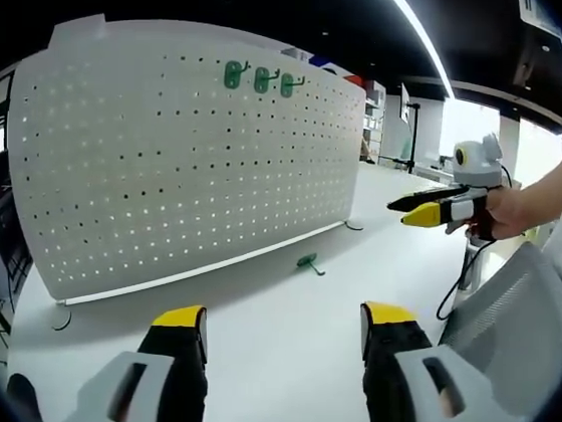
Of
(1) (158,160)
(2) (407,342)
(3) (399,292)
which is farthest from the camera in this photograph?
(3) (399,292)

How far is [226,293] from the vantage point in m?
0.303

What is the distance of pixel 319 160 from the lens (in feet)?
1.429

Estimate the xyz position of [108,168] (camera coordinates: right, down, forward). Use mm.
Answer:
(-217, -53, 199)

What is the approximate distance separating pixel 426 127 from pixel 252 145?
5.647m

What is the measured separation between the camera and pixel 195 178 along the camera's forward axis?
0.283 metres

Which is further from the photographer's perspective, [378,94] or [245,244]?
[378,94]

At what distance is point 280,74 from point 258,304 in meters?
0.366

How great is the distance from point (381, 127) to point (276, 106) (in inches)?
189.67

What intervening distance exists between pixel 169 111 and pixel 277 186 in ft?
0.749

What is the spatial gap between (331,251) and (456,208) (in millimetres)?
286

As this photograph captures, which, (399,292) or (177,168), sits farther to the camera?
(399,292)

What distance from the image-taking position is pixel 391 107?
443.9 centimetres

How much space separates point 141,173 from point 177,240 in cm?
11.7

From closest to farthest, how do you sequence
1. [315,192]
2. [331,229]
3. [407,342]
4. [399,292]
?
1. [407,342]
2. [399,292]
3. [315,192]
4. [331,229]

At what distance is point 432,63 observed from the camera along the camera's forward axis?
266.8 centimetres

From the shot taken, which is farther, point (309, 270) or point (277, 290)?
point (309, 270)

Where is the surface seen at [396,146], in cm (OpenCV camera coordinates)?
(283.8, -157.7, 448.2)

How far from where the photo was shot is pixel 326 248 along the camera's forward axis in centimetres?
45.1

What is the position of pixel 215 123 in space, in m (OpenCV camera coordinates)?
(-0.093, -0.124, 0.273)

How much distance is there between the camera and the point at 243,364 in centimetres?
19.4

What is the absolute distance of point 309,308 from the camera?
0.942 ft

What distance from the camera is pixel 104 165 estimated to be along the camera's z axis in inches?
7.61
